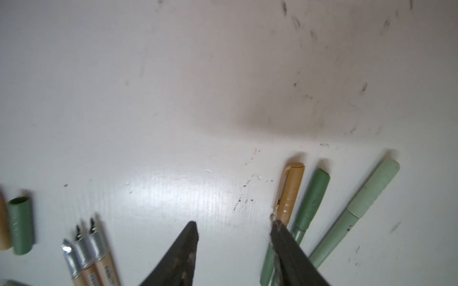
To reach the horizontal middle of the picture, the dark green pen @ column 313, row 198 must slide left.
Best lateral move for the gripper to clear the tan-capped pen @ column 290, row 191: left.
